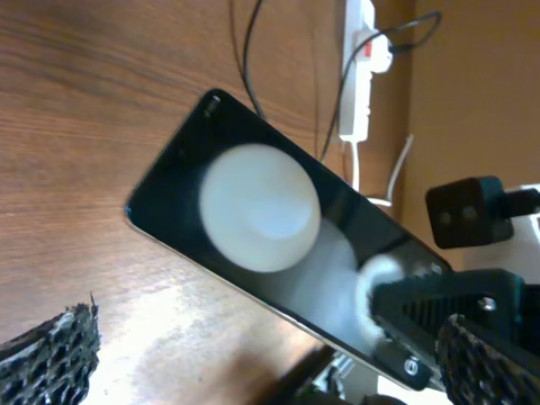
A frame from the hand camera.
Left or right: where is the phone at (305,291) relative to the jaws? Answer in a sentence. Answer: It's right for the phone at (305,291).
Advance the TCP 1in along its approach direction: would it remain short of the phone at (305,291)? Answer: Yes
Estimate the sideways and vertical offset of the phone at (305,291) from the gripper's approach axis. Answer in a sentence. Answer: Go 0.5in to the right and 1.2in down.
